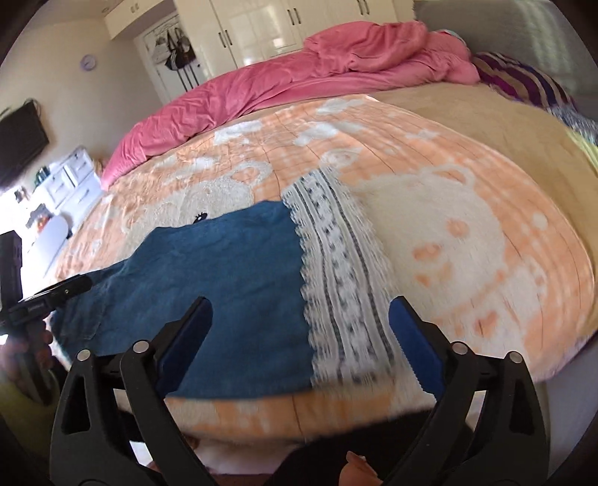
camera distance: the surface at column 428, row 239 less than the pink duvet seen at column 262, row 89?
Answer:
Yes
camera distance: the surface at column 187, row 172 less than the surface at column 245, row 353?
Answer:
No
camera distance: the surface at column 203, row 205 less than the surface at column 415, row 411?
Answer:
No
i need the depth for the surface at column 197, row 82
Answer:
The surface at column 197, row 82 is at a depth of 99.0 inches.
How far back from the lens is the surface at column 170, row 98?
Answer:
The surface at column 170, row 98 has a depth from the camera of 102.8 inches.
